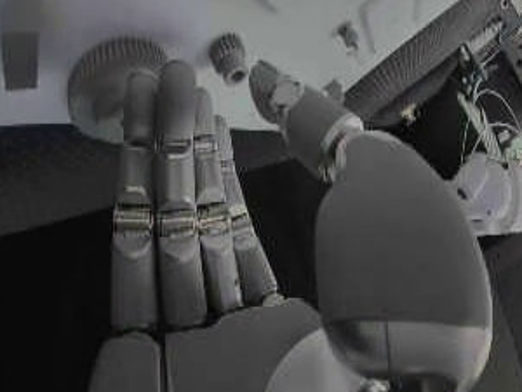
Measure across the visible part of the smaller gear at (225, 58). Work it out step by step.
Physical size ~ 2.1 cm
Edge pixels: (211, 61), (246, 56)
Size in pixels = sqrt((246 - 211)**2 + (61 - 56)**2) = 35 px
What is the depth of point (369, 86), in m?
0.419
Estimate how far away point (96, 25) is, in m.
0.075
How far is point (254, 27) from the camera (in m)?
0.137
